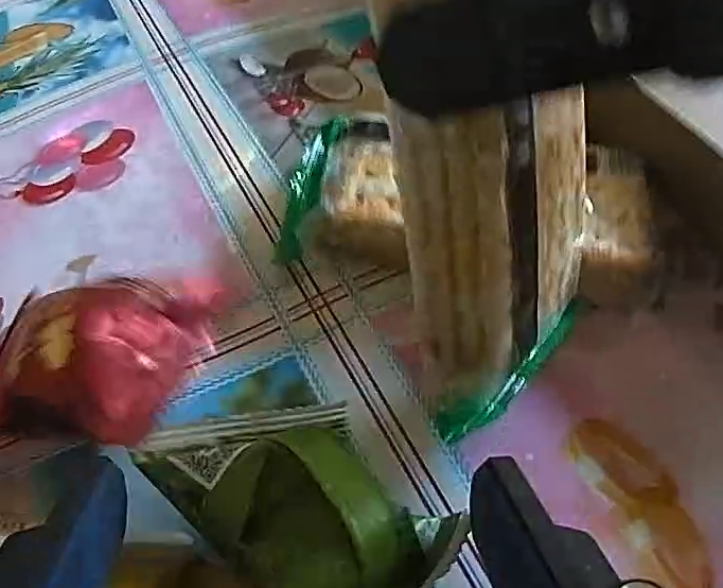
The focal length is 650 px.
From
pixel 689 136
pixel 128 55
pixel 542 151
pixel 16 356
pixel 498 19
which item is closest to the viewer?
pixel 498 19

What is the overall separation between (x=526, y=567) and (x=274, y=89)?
19.7cm

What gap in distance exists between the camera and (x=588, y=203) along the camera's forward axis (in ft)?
0.557

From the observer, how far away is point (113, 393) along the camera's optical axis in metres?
0.131

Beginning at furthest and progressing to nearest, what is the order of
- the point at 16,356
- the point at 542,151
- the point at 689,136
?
the point at 689,136 → the point at 16,356 → the point at 542,151

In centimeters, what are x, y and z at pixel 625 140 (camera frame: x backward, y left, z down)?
(-19.7, -8.7, -5.0)

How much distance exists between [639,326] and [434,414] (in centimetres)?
6.6

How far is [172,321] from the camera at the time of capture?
144 millimetres

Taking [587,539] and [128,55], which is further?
[128,55]

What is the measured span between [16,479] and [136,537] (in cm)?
3.8

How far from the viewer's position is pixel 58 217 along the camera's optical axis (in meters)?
0.201

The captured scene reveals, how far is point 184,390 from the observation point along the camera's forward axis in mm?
161

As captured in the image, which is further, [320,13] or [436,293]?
[320,13]

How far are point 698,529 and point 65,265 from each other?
0.193 meters

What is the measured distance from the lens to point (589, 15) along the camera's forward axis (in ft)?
0.240

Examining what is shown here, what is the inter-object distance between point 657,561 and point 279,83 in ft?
0.671

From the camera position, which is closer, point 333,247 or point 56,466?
point 56,466

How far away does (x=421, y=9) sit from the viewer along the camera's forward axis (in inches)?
3.44

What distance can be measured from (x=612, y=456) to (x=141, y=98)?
0.208m

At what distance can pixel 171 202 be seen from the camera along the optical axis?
203 millimetres

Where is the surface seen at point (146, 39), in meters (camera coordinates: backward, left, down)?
(-0.268, 0.095, -0.116)

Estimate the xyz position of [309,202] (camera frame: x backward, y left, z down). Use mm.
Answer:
(-181, 15, -26)

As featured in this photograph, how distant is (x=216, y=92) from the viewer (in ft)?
0.773
